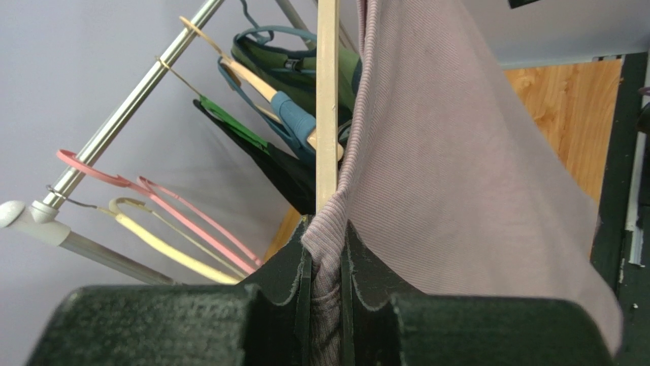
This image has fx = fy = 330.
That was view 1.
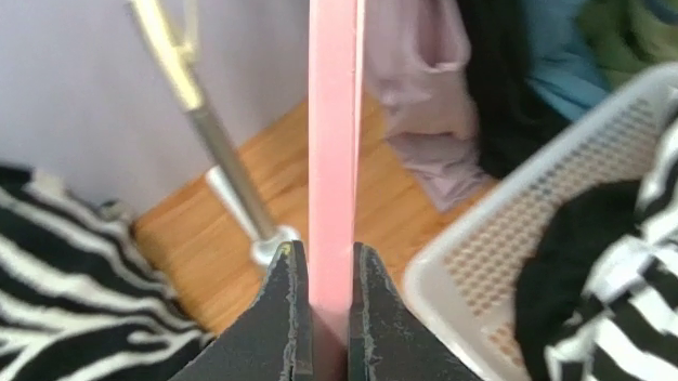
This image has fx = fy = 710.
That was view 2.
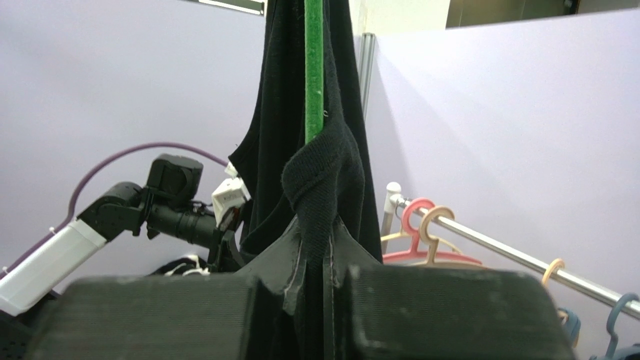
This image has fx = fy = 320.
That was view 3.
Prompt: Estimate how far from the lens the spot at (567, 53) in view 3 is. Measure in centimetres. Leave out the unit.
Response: 63.4

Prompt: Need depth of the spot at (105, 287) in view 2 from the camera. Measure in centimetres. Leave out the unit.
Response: 66.0

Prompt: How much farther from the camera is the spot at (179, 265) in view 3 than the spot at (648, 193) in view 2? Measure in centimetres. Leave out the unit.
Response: 28.1

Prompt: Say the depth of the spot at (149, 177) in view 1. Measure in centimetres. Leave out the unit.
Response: 66.7

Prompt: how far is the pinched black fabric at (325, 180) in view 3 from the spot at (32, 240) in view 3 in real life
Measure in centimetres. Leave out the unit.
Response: 98.5

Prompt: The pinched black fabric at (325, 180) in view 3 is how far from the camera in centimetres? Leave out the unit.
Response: 10.3

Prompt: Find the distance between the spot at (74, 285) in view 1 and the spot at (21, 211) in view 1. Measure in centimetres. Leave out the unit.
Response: 32.8

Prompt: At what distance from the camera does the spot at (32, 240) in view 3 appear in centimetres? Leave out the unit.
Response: 78.2

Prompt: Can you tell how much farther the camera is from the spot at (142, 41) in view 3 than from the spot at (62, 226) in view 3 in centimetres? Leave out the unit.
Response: 29.6

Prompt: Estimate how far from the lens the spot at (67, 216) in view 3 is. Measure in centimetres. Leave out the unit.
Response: 75.6

